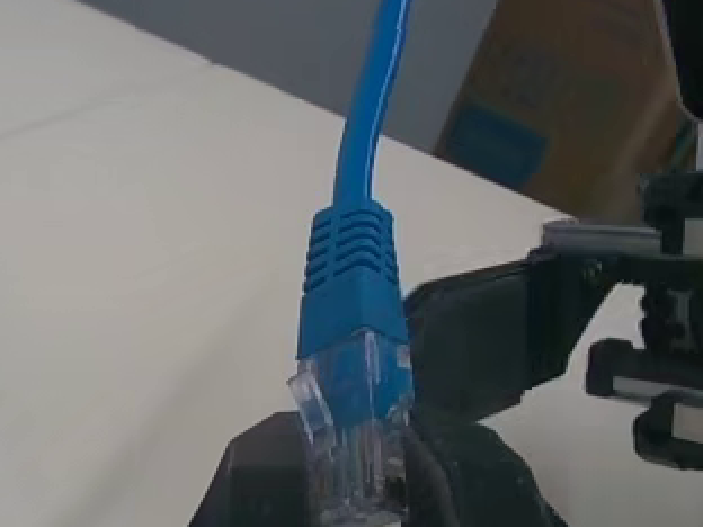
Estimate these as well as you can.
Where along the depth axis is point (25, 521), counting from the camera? 0.227 m
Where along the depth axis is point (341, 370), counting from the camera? 0.098 m
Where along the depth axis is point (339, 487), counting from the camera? 0.091 m
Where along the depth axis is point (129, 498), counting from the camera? 0.248 m
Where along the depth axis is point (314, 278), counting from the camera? 0.108 m
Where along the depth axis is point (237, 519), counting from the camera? 0.070 m
